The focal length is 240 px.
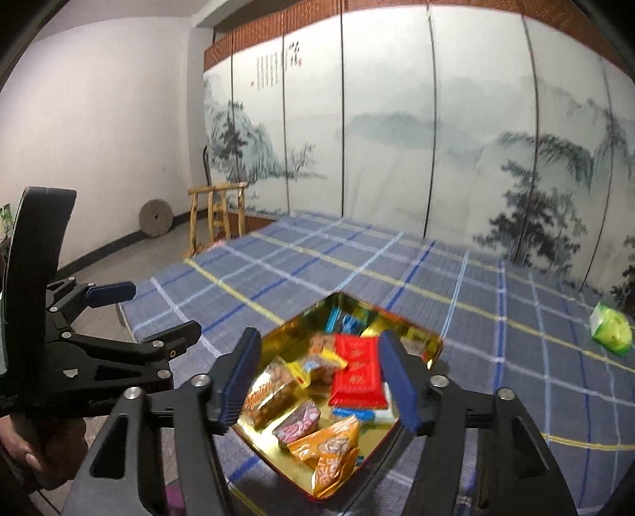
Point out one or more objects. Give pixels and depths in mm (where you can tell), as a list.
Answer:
- green packet (611, 328)
- orange packet (330, 449): 167 mm
- brown-and-pink wrapped bar (298, 427): 196 mm
- red packet (357, 371): 258 mm

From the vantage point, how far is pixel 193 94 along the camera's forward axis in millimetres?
2268

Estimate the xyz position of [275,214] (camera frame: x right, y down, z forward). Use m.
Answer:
(-0.334, -0.421, 1.843)

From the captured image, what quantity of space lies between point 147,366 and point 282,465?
17.3 centimetres

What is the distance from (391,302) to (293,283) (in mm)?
191

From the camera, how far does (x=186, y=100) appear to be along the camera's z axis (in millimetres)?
2258

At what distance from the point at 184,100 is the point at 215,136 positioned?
1330 mm

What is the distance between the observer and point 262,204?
1.883 metres

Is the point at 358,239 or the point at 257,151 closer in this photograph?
the point at 358,239

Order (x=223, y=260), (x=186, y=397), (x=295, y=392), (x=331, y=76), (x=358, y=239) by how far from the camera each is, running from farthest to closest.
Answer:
(x=331, y=76) > (x=358, y=239) > (x=223, y=260) > (x=295, y=392) > (x=186, y=397)

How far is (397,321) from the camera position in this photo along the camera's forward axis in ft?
1.025

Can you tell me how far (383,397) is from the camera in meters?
0.230

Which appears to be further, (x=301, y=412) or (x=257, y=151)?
(x=257, y=151)

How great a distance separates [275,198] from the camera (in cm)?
176.9

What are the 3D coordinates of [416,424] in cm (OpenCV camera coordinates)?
(3.2, 5.0, 6.3)

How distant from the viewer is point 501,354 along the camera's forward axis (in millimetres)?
284

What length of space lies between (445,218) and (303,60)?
4.199 ft

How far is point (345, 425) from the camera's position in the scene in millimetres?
189
